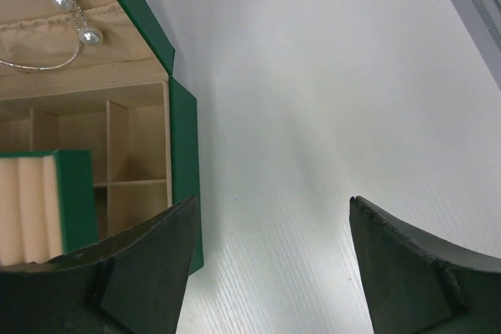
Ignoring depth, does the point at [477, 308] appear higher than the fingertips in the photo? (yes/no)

No.

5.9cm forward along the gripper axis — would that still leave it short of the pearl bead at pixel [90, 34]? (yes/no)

yes

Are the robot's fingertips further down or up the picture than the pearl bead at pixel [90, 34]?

The robot's fingertips are further down in the picture.

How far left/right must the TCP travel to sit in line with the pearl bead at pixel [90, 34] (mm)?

Best guess: 135mm left.

